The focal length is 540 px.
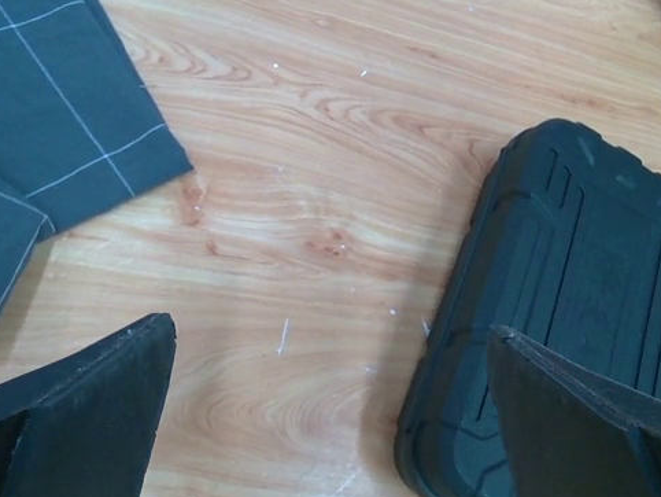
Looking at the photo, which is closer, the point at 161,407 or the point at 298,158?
the point at 161,407

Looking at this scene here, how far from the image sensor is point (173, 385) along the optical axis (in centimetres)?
28.3

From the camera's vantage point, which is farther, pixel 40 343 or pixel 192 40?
pixel 192 40

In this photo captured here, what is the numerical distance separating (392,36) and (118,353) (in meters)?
0.359

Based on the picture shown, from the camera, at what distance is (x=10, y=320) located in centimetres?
27.1

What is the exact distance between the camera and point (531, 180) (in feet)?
1.033

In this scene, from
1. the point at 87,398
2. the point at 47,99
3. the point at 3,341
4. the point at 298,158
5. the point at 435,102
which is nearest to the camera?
the point at 87,398

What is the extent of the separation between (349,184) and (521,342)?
0.240 meters

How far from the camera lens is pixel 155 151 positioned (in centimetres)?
30.9

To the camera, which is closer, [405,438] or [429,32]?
[405,438]

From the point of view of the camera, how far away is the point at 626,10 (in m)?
0.503

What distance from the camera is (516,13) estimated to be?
0.457 meters

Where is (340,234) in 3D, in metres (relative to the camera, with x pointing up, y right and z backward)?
(0.009, 0.007, -0.341)

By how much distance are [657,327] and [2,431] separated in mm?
329

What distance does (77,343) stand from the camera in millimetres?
276

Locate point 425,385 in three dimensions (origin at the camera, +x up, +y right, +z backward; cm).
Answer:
(-7.3, 5.1, -28.4)

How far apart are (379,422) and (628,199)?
0.675ft

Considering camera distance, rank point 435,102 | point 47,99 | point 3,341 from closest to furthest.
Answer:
1. point 3,341
2. point 47,99
3. point 435,102

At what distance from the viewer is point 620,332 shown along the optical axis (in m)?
0.296

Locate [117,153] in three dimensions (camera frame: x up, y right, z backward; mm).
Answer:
(54, -121, -304)

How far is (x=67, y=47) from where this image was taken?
0.318 meters

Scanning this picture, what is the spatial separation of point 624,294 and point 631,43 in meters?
0.301

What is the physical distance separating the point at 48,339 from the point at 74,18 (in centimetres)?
19.3
